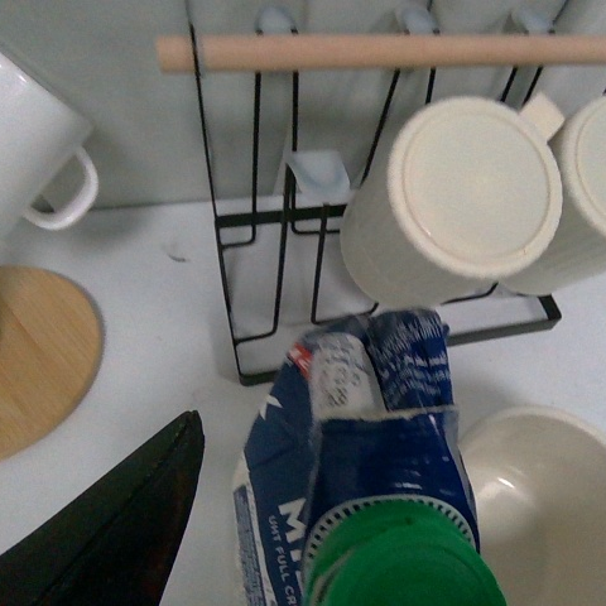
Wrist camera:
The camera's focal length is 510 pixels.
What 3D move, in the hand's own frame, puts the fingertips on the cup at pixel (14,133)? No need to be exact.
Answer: 0.14 m left, 0.03 m up, 0.12 m forward
